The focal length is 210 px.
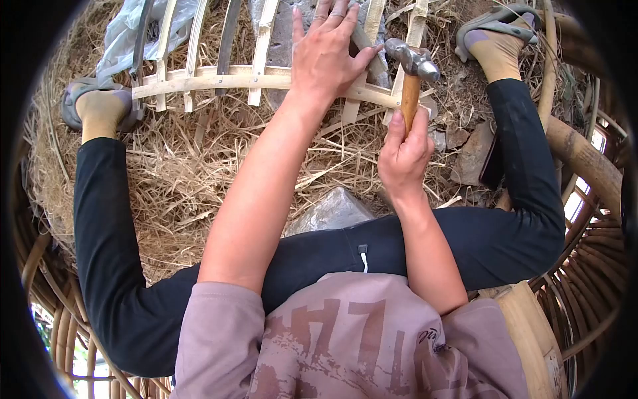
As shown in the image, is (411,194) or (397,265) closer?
(411,194)

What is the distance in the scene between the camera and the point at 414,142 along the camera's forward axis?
21.7 centimetres

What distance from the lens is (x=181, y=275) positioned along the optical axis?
0.723 feet

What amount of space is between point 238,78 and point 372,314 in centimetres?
34.8

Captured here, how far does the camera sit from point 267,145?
20.7cm

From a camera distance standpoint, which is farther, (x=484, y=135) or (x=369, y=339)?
(x=484, y=135)

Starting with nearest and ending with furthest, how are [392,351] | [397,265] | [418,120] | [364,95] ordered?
1. [392,351]
2. [418,120]
3. [364,95]
4. [397,265]

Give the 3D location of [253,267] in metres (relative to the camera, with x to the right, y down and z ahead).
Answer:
(-0.076, 0.066, 0.204)

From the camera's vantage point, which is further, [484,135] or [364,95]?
[484,135]

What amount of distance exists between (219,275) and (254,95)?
24.8 centimetres

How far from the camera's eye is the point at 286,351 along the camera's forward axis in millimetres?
146

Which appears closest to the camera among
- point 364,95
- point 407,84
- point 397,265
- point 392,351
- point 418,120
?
point 392,351

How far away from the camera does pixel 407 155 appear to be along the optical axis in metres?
0.227

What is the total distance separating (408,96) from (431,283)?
0.823ft

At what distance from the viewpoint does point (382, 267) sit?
0.331 m

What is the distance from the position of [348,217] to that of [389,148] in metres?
0.223

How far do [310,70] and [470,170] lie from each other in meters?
0.437

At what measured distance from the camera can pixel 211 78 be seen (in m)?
0.220

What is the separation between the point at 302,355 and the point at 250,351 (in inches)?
2.08

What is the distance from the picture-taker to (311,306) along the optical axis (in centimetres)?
19.8

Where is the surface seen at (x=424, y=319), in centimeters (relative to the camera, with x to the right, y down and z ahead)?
(11.2, 12.7, 18.4)

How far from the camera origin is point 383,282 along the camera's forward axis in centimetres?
22.6

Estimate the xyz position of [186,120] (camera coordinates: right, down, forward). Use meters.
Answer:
(-0.285, -0.176, 0.324)
